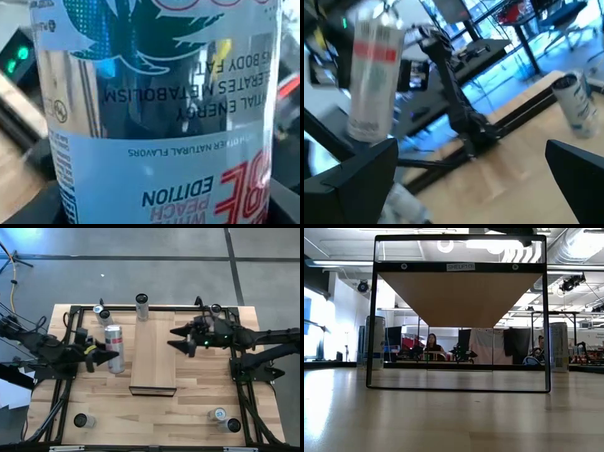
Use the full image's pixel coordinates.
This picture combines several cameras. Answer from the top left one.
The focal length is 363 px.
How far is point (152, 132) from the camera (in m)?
0.066
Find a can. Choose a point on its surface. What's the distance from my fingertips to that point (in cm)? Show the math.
Where the fingertips would meet: at (146, 200), depth ~ 11.0 cm
Can: at (161, 113), depth ~ 6.5 cm
Forward = object depth - fingertip depth = 6.5 - 11.0 = -4.5 cm
Right of the fingertips ~ -0.1 cm
Down from the fingertips ~ -2.4 cm
Total distance = sqrt(forward**2 + right**2 + down**2) = sqrt((-4.5)**2 + (-0.1)**2 + (-2.4)**2) = 5.1 cm
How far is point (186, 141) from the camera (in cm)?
6.7
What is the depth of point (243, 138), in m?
0.070
